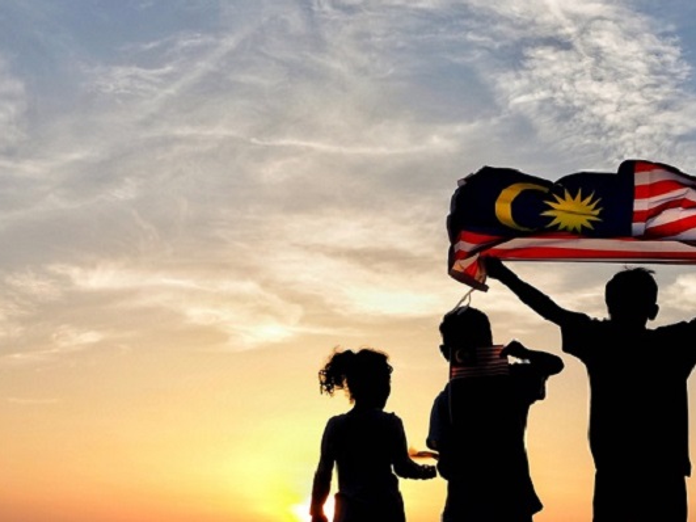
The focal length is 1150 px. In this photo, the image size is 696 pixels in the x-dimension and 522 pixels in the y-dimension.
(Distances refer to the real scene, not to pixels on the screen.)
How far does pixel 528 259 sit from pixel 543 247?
0.61ft

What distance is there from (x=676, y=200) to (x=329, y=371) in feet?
11.5

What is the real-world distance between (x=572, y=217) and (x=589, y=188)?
288 mm

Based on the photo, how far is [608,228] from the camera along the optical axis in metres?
9.85

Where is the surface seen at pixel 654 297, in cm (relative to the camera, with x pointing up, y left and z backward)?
(-26, -219, -815)

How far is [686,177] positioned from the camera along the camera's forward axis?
9.75 meters

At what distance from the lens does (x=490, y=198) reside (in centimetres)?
984

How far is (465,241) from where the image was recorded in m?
9.68

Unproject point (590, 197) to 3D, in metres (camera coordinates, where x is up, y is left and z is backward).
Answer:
(0.55, -2.08, -9.80)

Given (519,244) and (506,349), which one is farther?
(519,244)

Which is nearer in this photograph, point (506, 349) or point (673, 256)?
point (506, 349)

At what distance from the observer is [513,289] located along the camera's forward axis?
333 inches

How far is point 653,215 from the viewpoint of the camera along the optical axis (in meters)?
9.78

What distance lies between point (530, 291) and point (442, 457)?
2.07 m

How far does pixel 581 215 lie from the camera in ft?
32.2

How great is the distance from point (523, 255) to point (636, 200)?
125 cm

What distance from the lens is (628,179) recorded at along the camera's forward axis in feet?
32.0

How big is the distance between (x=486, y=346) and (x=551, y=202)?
1435mm

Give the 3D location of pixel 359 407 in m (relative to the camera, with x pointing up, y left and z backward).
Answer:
(-1.33, -0.11, -10.41)

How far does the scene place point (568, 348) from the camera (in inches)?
316
